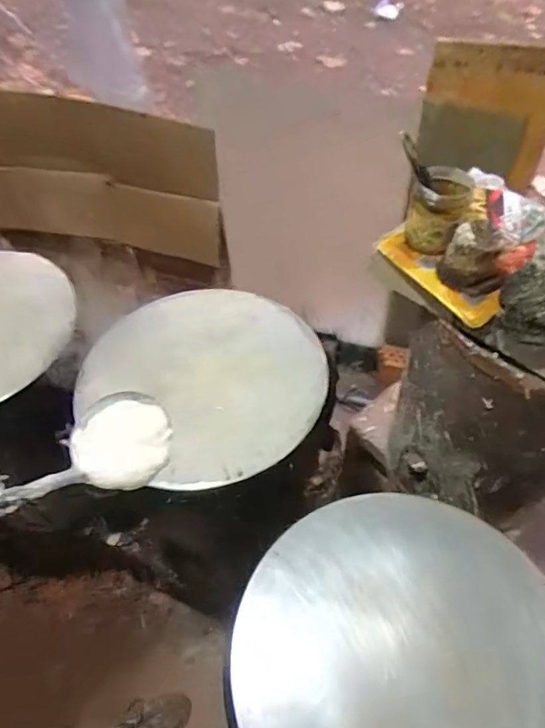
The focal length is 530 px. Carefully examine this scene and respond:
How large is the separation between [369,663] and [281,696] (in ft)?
0.345

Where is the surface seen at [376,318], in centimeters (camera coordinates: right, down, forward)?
(35.5, -15.4, 181.2)

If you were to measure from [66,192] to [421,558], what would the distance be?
5.045ft

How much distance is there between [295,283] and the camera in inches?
75.08

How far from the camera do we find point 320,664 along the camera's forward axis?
583 millimetres

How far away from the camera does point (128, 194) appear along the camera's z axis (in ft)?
5.291

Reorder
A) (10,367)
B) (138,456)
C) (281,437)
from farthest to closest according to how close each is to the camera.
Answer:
1. (10,367)
2. (281,437)
3. (138,456)

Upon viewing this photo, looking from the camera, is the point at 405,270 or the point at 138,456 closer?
the point at 138,456

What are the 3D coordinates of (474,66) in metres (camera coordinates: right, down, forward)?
(0.443, -0.648, 1.178)

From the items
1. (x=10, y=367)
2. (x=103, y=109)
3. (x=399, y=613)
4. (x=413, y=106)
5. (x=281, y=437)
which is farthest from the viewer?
(x=103, y=109)

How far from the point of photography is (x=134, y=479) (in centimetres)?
47.5

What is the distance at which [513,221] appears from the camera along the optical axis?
0.827 meters

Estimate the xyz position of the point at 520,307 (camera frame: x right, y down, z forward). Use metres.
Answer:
(0.318, -0.071, 0.674)

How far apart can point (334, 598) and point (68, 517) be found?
28.88 inches

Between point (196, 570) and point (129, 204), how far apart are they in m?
1.124

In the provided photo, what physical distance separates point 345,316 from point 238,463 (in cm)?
120.8

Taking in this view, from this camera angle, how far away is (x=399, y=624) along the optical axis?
60.3 centimetres

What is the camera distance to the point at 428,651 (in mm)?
583

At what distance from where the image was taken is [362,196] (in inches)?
64.10

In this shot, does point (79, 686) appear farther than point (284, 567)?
Yes

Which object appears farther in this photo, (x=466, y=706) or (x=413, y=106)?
(x=413, y=106)

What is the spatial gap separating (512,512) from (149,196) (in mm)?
1281

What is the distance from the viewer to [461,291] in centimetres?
75.4
